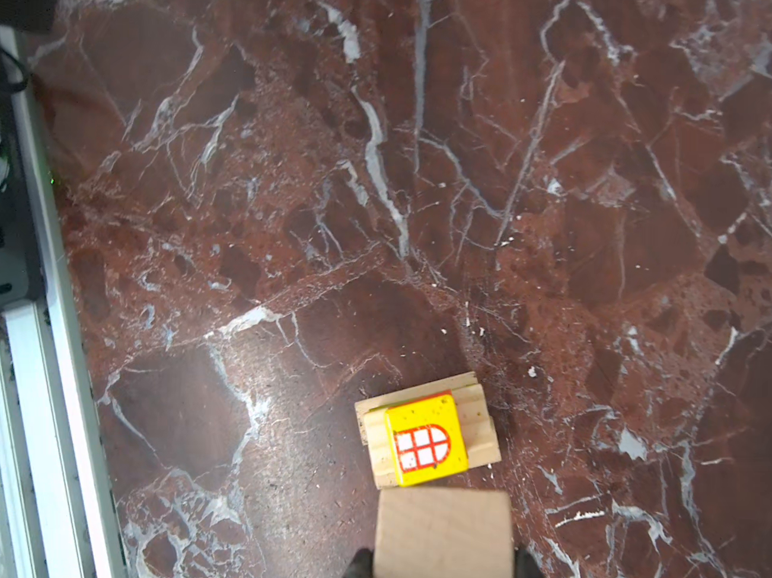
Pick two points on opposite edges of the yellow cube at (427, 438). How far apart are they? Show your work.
True span ≈ 2.8 cm
Opposite edges: (392, 447), (460, 431)
Span in pixels = sqrt((460 - 392)^2 + (447 - 431)^2) = 70 px
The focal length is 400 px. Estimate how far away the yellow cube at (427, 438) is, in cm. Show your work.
Depth = focal length * true span / span in pixels = 400 * 2.8 / 70 = 16.0 cm
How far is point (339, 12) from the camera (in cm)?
30.3
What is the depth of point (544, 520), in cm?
25.9
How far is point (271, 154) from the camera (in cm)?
29.0
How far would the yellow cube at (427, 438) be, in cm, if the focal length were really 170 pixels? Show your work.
Depth = focal length * true span / span in pixels = 170 * 2.8 / 70 = 6.8 cm
